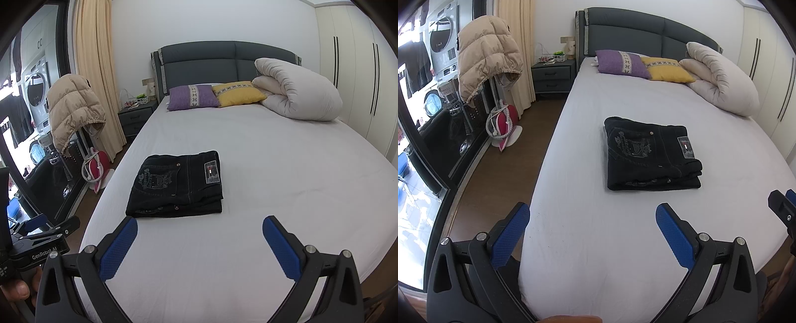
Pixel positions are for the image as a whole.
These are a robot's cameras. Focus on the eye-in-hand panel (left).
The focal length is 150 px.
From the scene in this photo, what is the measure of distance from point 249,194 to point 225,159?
0.174 metres

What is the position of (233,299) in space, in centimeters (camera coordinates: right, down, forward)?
(6.2, 22.8, 20.0)

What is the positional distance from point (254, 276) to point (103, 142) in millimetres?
1695

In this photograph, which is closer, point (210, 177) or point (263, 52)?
point (210, 177)

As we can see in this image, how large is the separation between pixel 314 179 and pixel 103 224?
67.9 cm

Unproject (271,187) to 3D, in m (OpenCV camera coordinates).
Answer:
(0.215, 0.046, 0.417)

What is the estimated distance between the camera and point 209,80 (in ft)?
5.396

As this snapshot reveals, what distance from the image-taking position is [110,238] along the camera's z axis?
76 mm

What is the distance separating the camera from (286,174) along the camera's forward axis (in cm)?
45.6

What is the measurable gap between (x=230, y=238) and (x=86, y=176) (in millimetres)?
1403

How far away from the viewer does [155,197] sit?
1.269 ft

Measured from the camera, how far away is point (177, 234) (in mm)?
323

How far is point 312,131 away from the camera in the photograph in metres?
0.753

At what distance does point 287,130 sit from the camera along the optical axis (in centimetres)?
74.2

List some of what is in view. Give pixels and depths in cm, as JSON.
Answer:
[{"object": "yellow cushion", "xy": [240, 93], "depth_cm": 110.6}, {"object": "rolled white duvet", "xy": [301, 92], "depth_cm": 75.1}, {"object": "purple cushion", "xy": [192, 97], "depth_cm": 104.5}, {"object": "black jeans", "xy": [178, 185], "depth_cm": 41.9}, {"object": "nightstand", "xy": [135, 119], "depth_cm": 166.8}]

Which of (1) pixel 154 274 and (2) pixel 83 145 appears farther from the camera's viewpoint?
(2) pixel 83 145

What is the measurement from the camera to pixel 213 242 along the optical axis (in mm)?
303

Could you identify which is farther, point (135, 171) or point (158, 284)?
point (135, 171)
